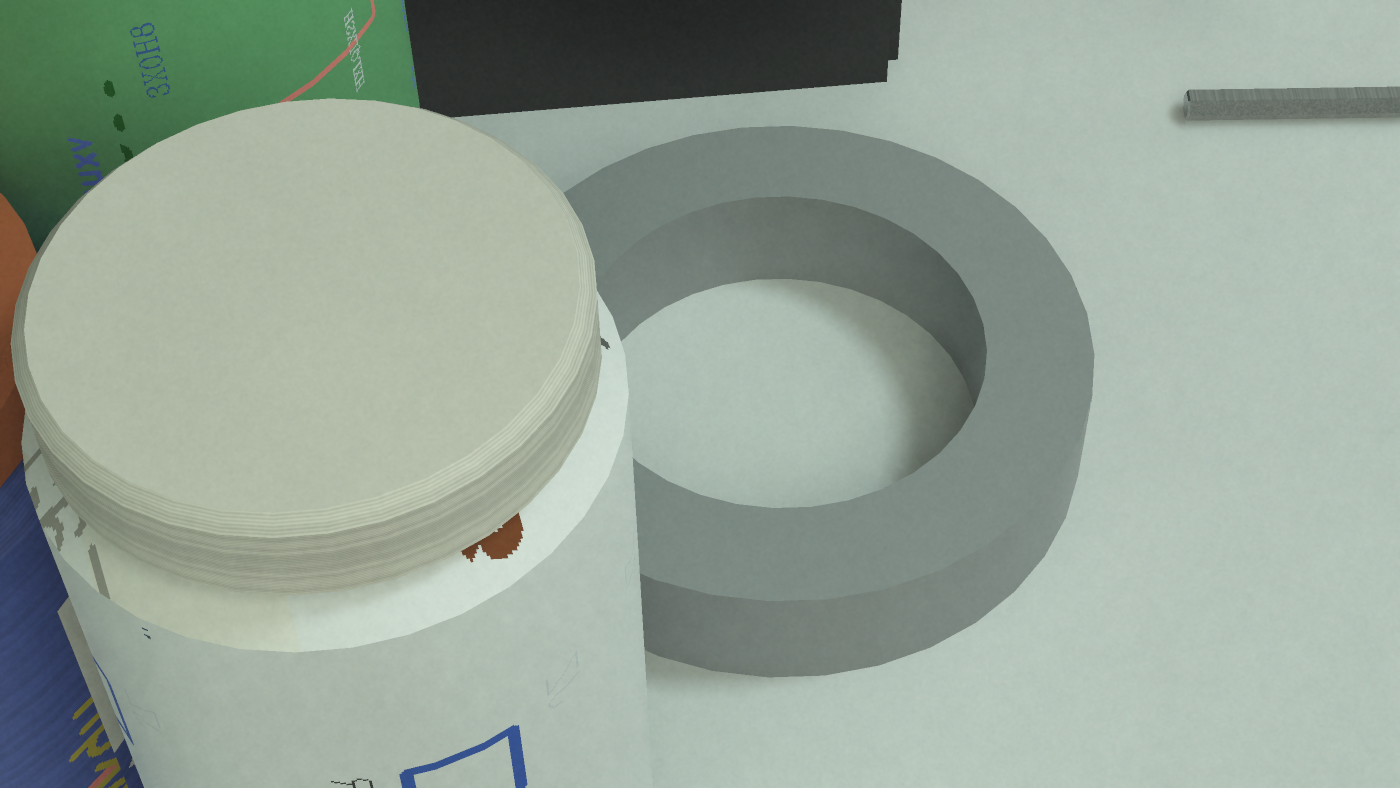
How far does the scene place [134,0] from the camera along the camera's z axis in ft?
1.036

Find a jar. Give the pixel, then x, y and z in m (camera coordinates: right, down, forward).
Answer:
(340, 459), at (-0.040, 0.007, 0.260)

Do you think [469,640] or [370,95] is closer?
[469,640]

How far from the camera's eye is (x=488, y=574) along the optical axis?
27.2 cm

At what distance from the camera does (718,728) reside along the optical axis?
41.3cm

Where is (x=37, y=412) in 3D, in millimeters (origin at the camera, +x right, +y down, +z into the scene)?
(-75, 2, 266)

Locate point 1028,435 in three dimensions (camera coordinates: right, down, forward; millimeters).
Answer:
(59, 7, 423)

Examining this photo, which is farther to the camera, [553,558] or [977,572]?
[977,572]

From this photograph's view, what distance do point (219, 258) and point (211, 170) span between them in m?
0.015

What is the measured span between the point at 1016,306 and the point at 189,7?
0.181 metres

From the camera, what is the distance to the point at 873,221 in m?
0.460

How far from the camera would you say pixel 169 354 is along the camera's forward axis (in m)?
0.270

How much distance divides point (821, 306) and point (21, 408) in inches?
7.99

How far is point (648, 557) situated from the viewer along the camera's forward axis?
1.335 ft

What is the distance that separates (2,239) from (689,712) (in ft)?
0.507

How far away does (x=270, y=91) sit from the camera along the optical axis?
340 millimetres

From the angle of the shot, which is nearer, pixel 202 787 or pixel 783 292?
pixel 202 787

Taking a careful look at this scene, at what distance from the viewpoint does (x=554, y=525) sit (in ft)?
0.907
